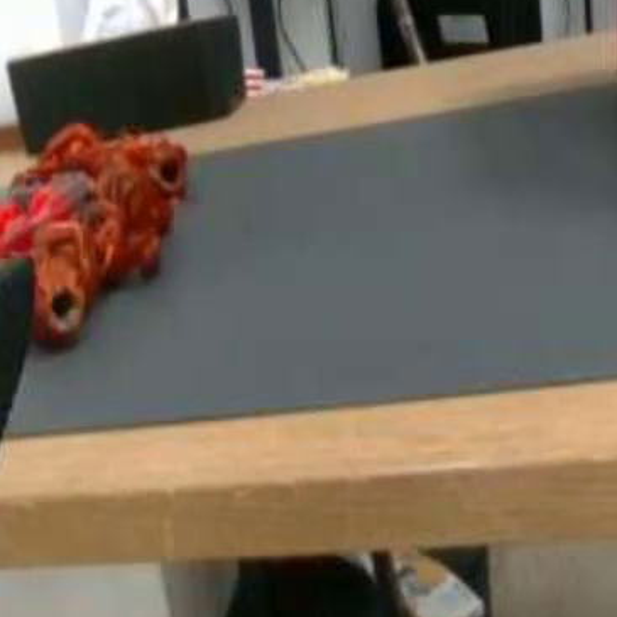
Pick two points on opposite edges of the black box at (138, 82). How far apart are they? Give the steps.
Physical size ≈ 23.7 cm
Opposite edges: (17, 108), (242, 61)
Size in the image = √((242 − 17)² + (108 − 61)²) = 230 px
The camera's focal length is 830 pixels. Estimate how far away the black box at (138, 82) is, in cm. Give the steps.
Depth = focal length × physical size / size in the image = 830 × 23.7 / 230 = 85.5 cm
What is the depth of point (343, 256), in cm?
41.9
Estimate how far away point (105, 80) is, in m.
0.842
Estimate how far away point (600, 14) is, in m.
2.667
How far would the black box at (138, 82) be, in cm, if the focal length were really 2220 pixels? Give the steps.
Depth = focal length × physical size / size in the image = 2220 × 23.7 / 230 = 228.8 cm
